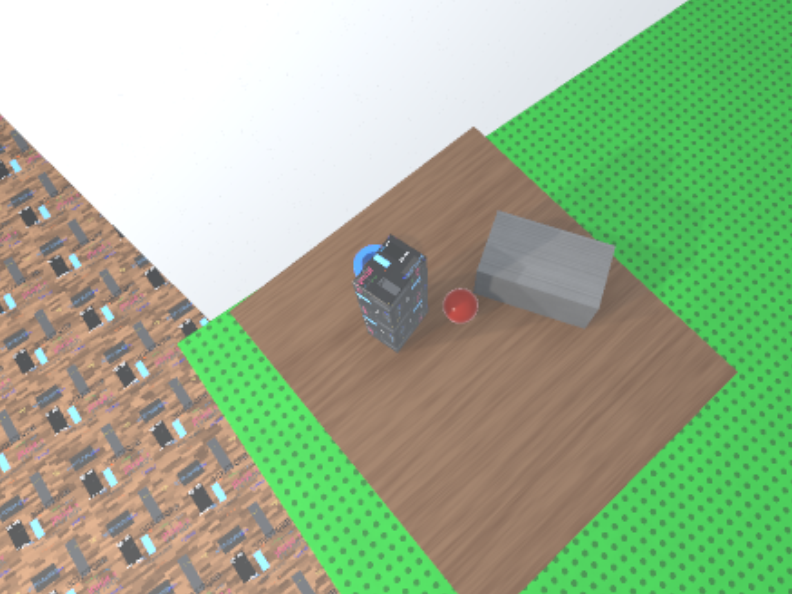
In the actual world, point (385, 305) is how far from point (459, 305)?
145 millimetres.

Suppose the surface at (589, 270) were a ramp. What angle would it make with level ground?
0 degrees.

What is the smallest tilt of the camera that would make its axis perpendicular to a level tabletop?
21 degrees.

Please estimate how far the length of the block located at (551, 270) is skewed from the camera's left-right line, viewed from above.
20 degrees.

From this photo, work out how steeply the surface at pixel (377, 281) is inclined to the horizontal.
0 degrees.

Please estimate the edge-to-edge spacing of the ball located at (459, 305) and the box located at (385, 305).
17 millimetres.

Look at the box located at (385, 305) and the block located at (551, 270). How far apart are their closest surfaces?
58 millimetres.

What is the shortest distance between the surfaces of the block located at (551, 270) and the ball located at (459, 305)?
8 millimetres.

